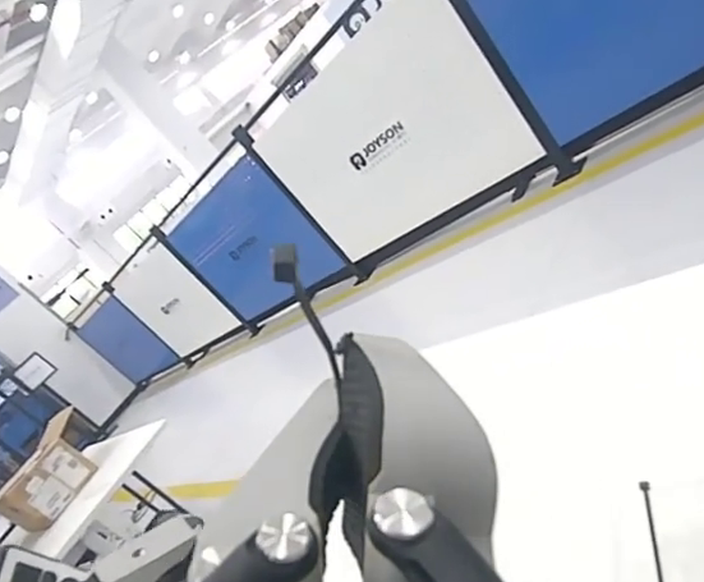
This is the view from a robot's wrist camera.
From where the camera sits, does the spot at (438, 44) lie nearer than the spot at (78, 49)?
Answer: yep
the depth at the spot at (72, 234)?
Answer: 19.4 ft
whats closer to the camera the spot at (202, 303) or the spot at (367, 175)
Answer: the spot at (367, 175)
